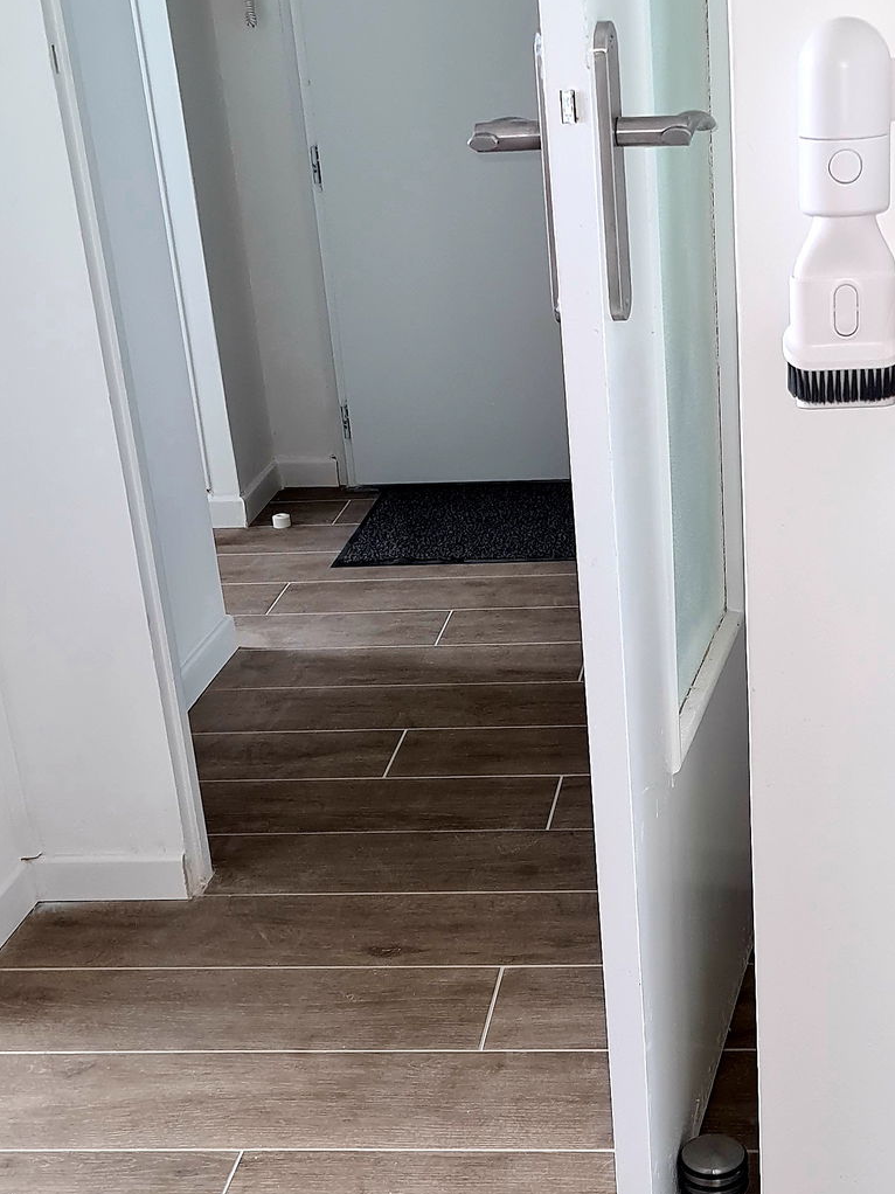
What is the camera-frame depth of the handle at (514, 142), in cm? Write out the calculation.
Edges: (537, 36), (557, 321)
Real size across the line of sight ≈ 23.1 cm
Size in pixels = √((557 - 537)² + (321 - 36)²) = 286 px
Focal length ≈ 1870 px
Distance from the camera = focal length × real size / size in pixels = 1870 × 23.1 / 286 = 151.0 cm
